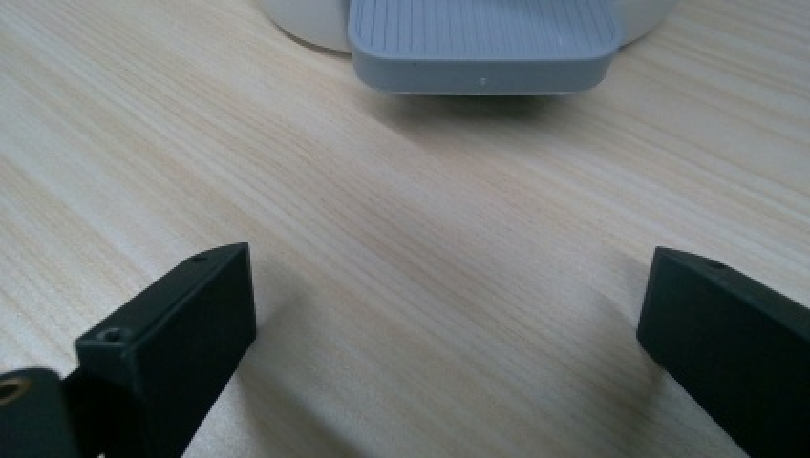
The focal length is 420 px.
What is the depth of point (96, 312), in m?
0.101
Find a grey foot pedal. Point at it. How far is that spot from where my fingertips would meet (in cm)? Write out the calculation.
Where the fingertips would meet: at (437, 253), depth ≈ 11.2 cm
Grey foot pedal: at (434, 46), depth ≈ 9.8 cm
Ahead = object depth - fingertip depth = 9.8 - 11.2 = -1.4 cm
Right of the fingertips ≈ -0.2 cm
Down from the fingertips ≈ -5.0 cm
Straight-line distance = sqrt(ahead^2 + right^2 + down^2) = sqrt((-1.4)^2 + (-0.2)^2 + (-5.0)^2) = 5.2 cm
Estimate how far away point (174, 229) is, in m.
0.111
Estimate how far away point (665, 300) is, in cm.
7.7
